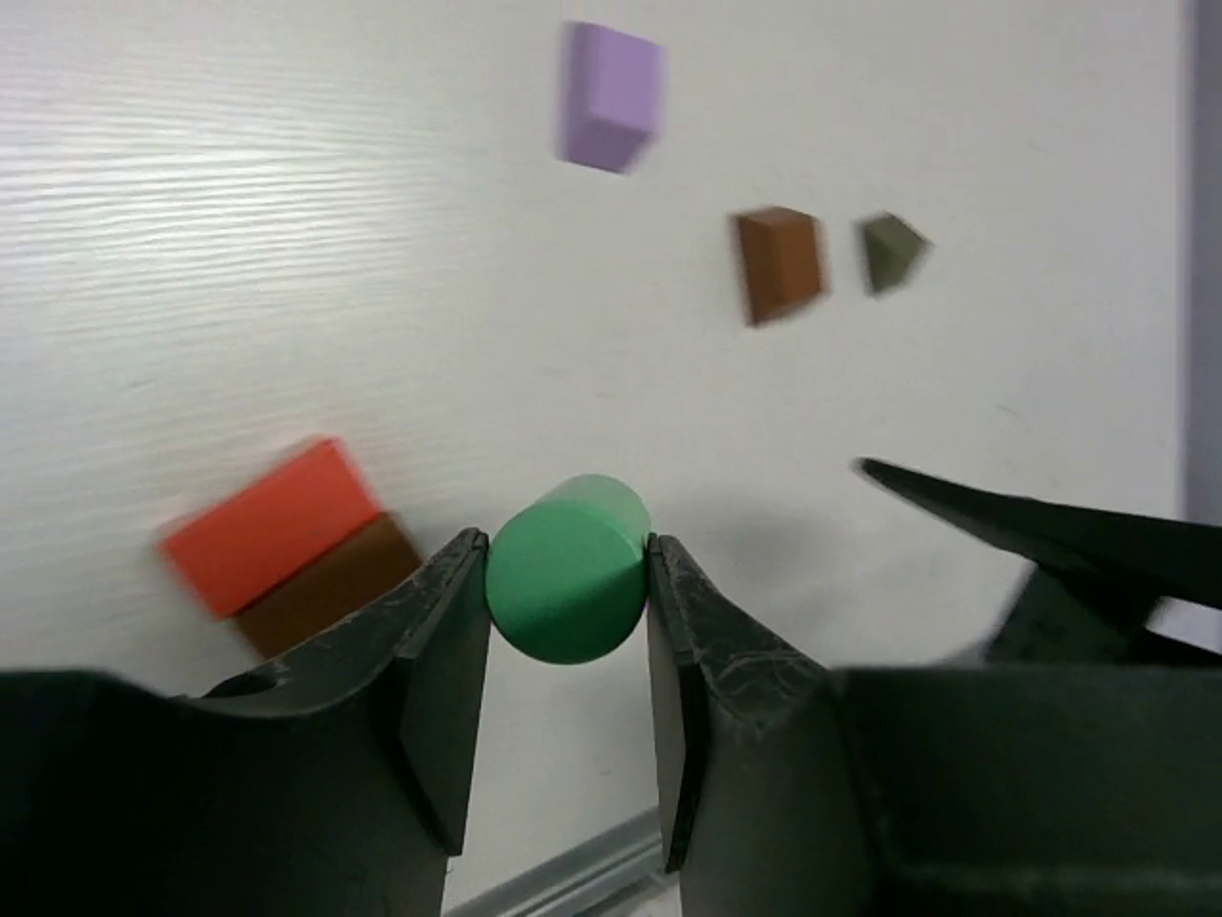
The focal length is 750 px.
The green block at (892,247) remains still. In the picture, must the lilac block at (613,96) travel down or up to get to it?
A) down
B) up

A) down

Would carrying the green block at (892,247) to the brown block at (358,572) move it farther from the camera or closer to the camera?
A) closer
B) farther

A) closer

Relative to the bright red-orange block at (239,549), tell me if the green block at (892,247) is right or left in the image.
A) left
B) right

B) right

Imagine someone sliding the green block at (892,247) over to the brown block at (358,572). Right or left, in the image?
A) left
B) right

A) left

Please say whether the bright red-orange block at (239,549) appears left or right of the lilac block at (613,96) in the photo.
A) right
B) left

B) left

